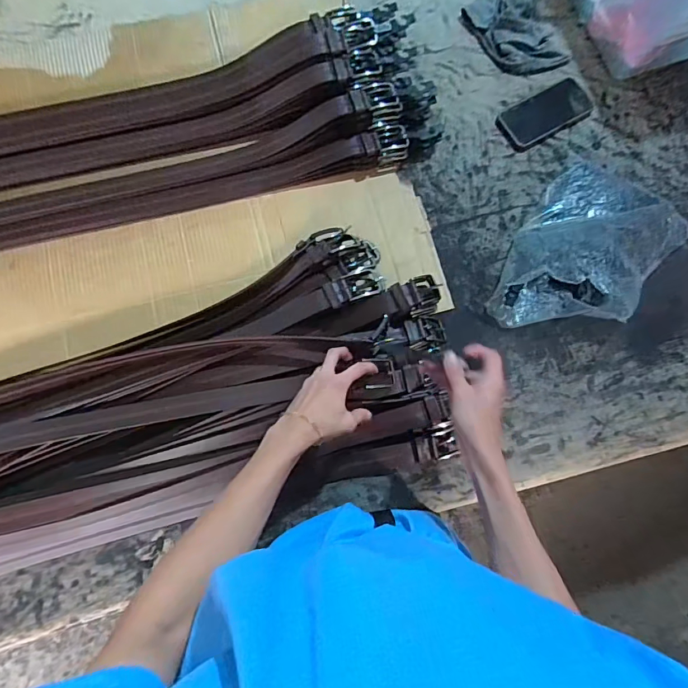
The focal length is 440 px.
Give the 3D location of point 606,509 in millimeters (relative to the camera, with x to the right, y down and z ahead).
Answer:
(846, 535, 1434)

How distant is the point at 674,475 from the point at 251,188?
5.240ft

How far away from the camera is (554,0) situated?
82.3 cm

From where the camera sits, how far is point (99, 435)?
661 millimetres

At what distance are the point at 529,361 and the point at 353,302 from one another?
0.994 feet

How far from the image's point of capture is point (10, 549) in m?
0.664

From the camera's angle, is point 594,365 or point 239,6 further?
point 239,6

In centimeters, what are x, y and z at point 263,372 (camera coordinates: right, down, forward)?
(-12.2, 4.4, 67.2)

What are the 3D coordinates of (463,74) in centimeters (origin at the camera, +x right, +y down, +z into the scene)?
(21.9, -49.3, 81.3)

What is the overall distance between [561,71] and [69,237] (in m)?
0.905

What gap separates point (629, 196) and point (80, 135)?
921mm

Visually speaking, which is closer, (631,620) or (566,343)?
(566,343)

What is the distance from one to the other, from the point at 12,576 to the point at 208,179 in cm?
66.5

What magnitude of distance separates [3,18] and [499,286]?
1016 millimetres

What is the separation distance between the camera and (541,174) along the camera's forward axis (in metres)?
0.774

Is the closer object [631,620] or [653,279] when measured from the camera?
[653,279]

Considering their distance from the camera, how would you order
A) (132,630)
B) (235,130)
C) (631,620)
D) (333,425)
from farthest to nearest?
(631,620), (235,130), (333,425), (132,630)

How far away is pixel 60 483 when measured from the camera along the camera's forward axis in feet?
2.155

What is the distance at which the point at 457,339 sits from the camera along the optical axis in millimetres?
726

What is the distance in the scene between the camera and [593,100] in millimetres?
795

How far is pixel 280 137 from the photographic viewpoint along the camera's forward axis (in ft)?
2.411

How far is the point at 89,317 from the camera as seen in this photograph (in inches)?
27.82

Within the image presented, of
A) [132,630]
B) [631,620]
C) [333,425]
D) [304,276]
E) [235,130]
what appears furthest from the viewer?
[631,620]
